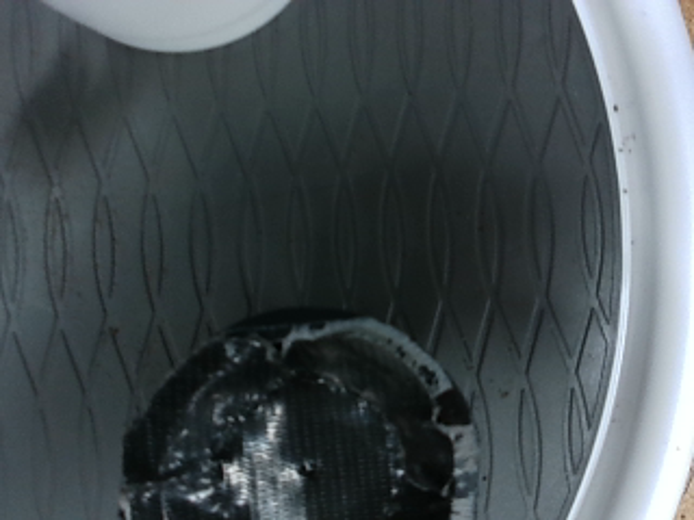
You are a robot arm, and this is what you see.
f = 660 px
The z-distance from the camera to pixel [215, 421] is 99 mm.
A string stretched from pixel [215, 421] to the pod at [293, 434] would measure 12 mm.
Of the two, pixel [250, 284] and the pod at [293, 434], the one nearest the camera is the pod at [293, 434].
